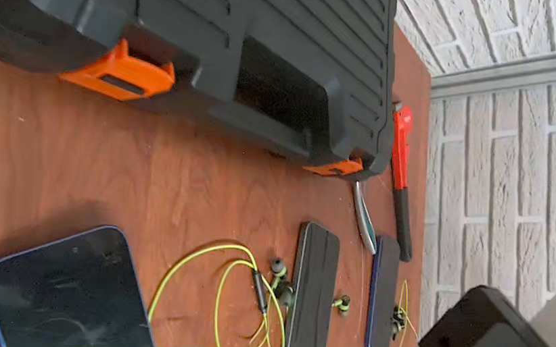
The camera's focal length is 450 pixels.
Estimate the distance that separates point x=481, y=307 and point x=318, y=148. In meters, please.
A string stretched from point x=481, y=307 to point x=318, y=148 would measure 0.201 meters.
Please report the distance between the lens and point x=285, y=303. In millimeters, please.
In this image, the depth of point x=285, y=303 is roughly 411 millimeters.
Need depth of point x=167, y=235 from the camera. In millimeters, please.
The estimated depth of point x=167, y=235 from the camera is 317 millimeters.
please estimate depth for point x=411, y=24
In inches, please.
From the lens, point x=411, y=24 is about 28.7 inches away.
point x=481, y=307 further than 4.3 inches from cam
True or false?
True.
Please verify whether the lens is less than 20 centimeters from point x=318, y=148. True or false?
False.
